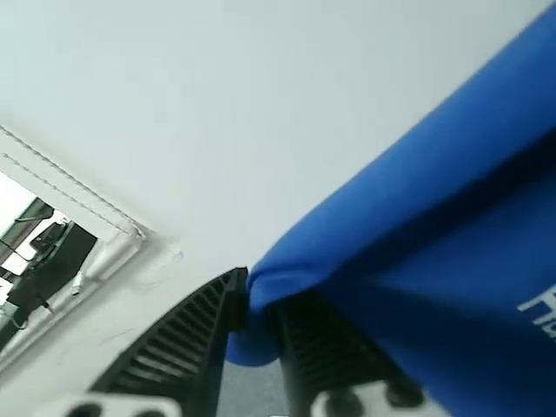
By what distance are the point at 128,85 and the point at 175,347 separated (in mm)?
436

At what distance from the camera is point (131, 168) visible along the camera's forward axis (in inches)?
21.18

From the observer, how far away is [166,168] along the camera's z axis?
53.3 cm

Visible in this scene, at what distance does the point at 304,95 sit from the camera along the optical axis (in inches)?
17.80

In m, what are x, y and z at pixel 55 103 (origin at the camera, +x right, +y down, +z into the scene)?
(-0.265, -0.124, 0.490)

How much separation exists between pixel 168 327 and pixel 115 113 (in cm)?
44.8

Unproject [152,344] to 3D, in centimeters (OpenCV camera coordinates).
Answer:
(-2.8, 3.3, 9.4)

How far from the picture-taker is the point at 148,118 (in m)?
0.491

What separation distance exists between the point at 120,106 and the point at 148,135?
46 millimetres

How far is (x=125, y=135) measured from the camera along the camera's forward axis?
20.01 inches

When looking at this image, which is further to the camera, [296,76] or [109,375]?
[296,76]

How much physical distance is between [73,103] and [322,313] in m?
0.481

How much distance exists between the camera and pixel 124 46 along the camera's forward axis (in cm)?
43.9

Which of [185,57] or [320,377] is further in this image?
[185,57]

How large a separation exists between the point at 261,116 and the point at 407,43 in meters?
0.175

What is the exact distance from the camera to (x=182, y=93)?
1.529 ft

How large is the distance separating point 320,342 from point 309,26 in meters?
0.380

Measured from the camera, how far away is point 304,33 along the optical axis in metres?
0.412

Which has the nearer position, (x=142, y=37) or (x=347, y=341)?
(x=347, y=341)

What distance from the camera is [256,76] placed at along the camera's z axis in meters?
0.444

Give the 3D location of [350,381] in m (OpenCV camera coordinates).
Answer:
(0.017, 0.037, 0.083)
